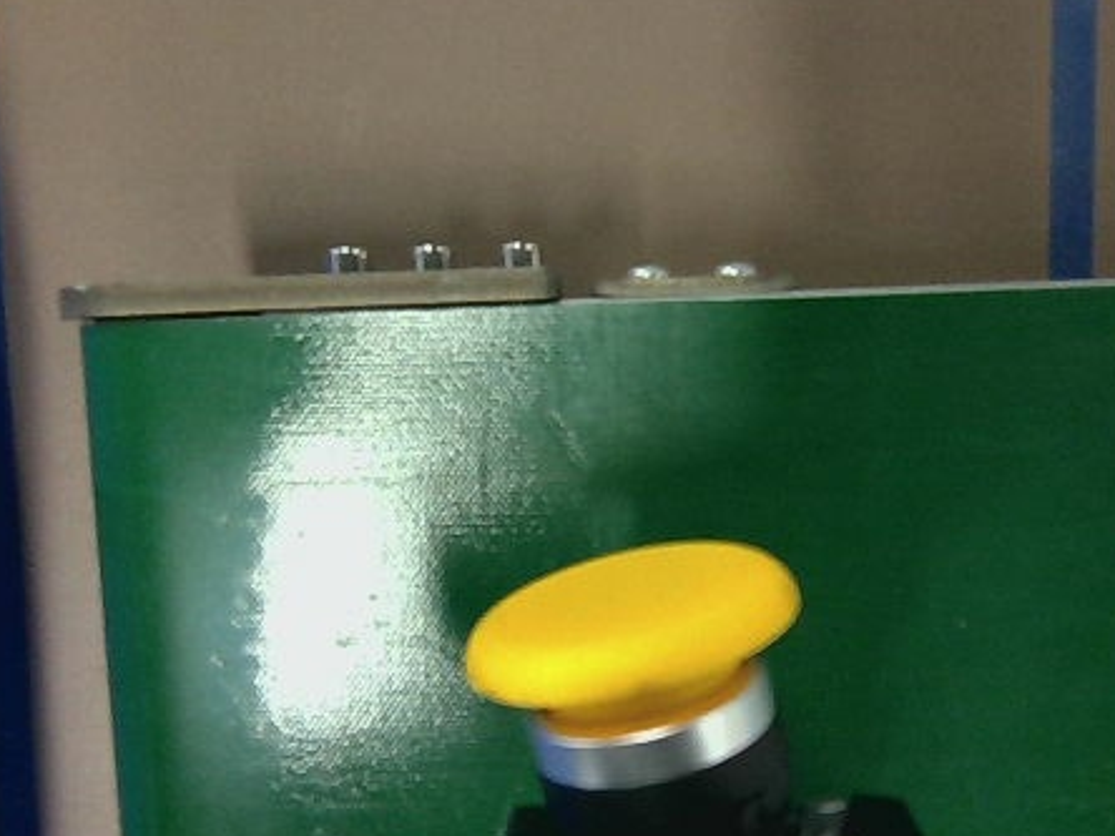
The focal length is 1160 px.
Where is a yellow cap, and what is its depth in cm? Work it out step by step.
Pixel: (624, 641)
Edge pixels: (471, 678), (799, 599)
Apparent size = √((799 - 471)² + (678 - 599)²) = 337 px
Real size ≈ 4.2 cm
Depth = focal length × real size / apparent size = 1160 × 4.2 / 337 = 14.5 cm
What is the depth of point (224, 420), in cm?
18.9
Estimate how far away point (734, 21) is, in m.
0.253
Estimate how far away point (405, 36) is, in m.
0.251
